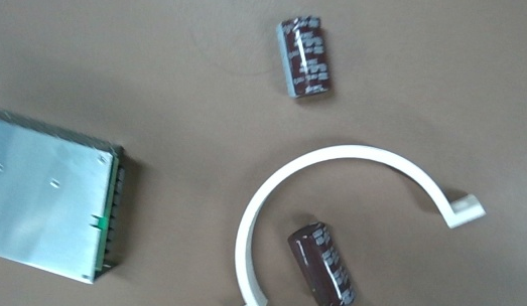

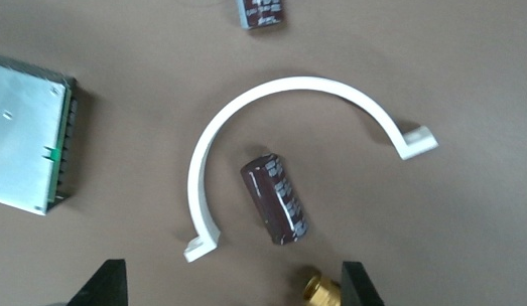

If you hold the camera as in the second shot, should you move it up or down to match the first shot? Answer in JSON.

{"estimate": "up"}

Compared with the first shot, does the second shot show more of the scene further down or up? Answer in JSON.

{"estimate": "down"}

